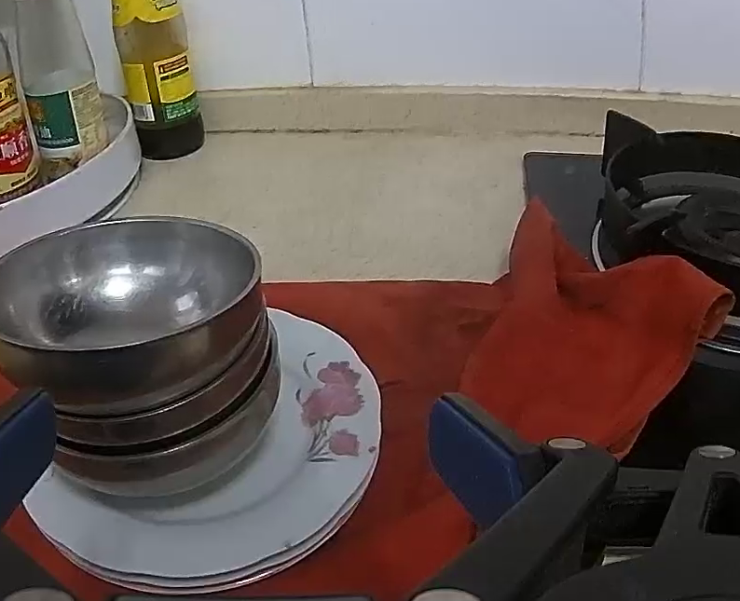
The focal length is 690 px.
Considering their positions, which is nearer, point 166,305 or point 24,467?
point 24,467

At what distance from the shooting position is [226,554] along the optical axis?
0.27 metres

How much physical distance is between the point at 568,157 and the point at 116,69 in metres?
0.47

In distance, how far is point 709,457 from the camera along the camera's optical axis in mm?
91

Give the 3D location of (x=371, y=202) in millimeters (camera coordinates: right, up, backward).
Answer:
(2, 78, -557)

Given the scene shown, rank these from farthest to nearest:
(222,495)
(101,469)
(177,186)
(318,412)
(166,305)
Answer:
(177,186), (318,412), (222,495), (166,305), (101,469)

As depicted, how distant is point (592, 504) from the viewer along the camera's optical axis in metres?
0.08

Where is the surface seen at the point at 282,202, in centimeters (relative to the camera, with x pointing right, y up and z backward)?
(-7.1, 8.0, -56.4)

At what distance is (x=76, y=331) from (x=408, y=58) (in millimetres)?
479

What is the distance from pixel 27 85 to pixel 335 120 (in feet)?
1.00

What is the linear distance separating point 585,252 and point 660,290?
0.390 feet

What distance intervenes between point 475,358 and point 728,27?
0.46m

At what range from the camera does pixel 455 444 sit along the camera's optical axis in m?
0.12

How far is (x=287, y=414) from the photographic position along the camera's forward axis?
33.5cm

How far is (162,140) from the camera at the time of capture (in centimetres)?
63.2

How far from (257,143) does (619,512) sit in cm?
61.9

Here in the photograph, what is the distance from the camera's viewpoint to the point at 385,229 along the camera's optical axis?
20.56 inches

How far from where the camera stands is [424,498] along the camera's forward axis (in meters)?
0.30

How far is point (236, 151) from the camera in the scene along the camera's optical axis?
2.137ft

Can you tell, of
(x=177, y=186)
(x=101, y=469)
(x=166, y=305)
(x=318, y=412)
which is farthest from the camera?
(x=177, y=186)

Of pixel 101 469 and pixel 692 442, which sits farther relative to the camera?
pixel 692 442

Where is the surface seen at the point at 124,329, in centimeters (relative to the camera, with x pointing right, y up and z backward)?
(-9.8, -1.3, -26.9)

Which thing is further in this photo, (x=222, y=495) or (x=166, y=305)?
(x=222, y=495)
